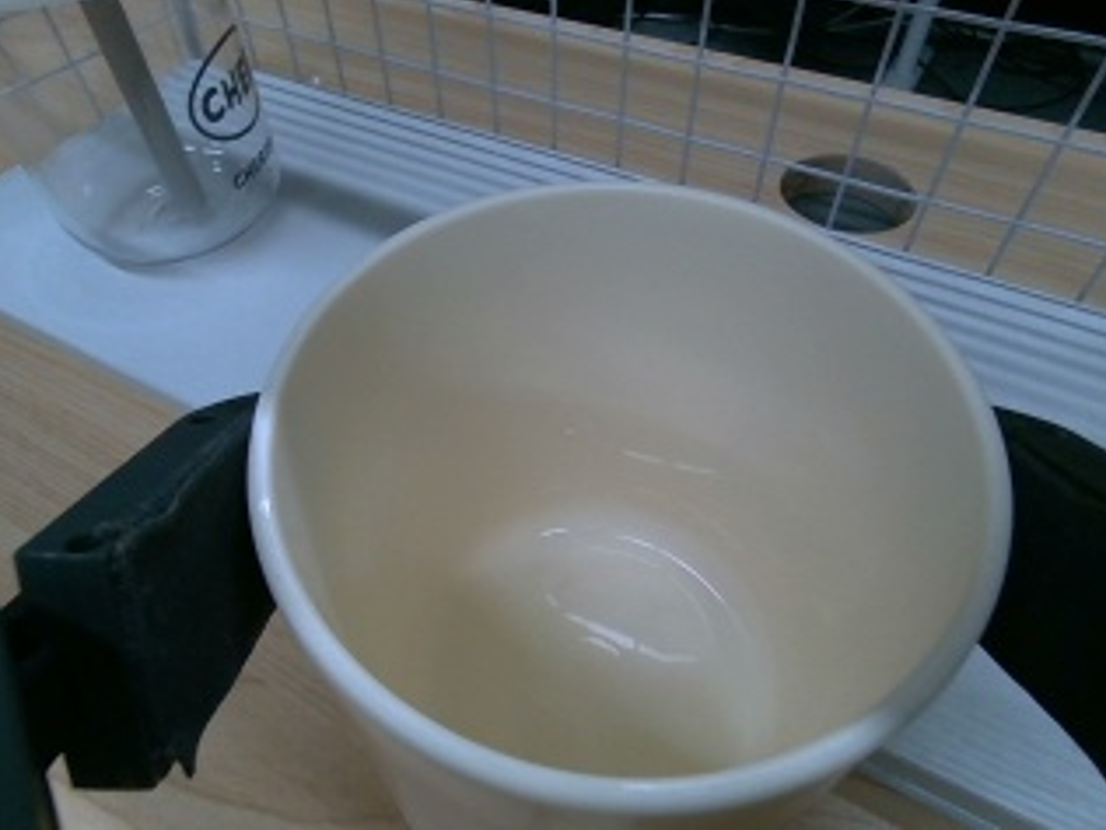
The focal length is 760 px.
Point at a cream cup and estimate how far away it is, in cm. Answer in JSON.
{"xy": [628, 516], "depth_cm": 14.9}
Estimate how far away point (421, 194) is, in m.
0.263
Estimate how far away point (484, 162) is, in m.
0.273
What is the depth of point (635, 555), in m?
0.146
